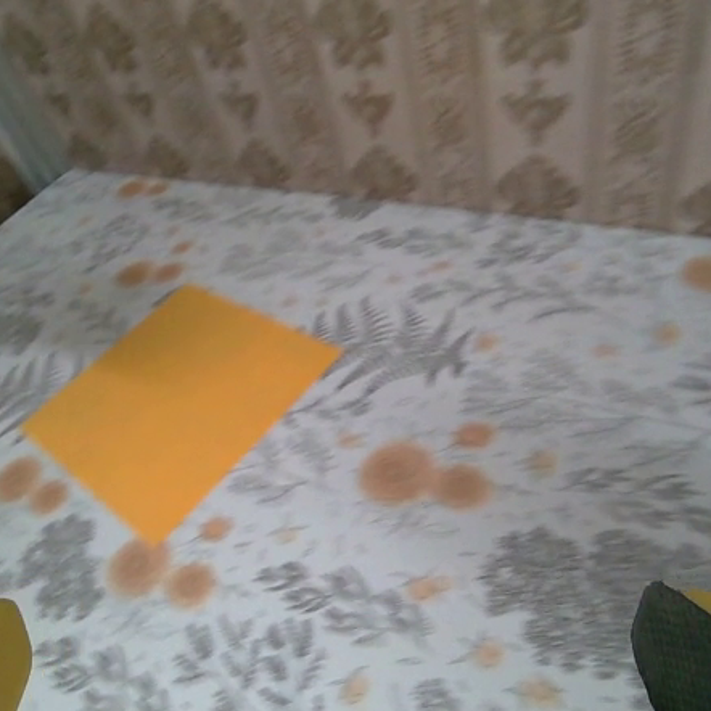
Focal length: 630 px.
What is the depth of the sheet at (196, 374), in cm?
50.3
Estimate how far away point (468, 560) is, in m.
0.347
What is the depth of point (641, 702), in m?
0.283
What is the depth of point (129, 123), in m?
0.705
